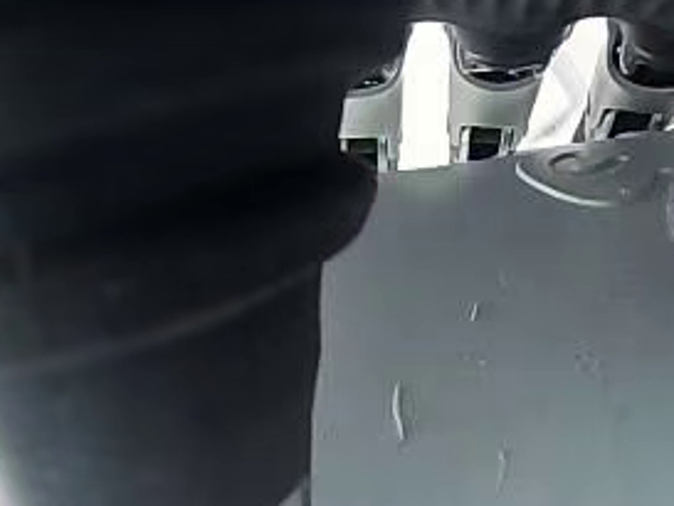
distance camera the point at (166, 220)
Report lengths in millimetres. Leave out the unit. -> 55
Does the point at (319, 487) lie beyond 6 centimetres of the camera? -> yes
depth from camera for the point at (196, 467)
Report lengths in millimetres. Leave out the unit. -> 60
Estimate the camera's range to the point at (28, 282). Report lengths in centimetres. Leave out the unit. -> 5.3
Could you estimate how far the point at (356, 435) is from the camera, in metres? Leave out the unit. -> 0.089
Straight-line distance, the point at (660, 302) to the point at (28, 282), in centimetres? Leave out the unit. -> 7.6
